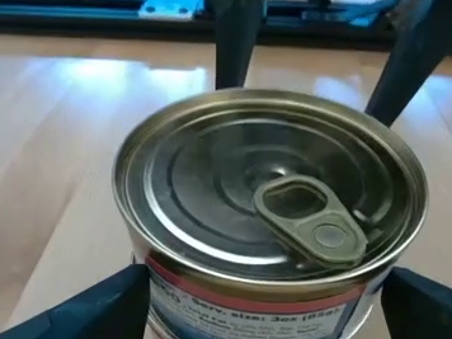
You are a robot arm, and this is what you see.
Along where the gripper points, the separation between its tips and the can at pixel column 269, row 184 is 0.008m.
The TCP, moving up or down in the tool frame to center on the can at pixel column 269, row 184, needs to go 0.025m up.
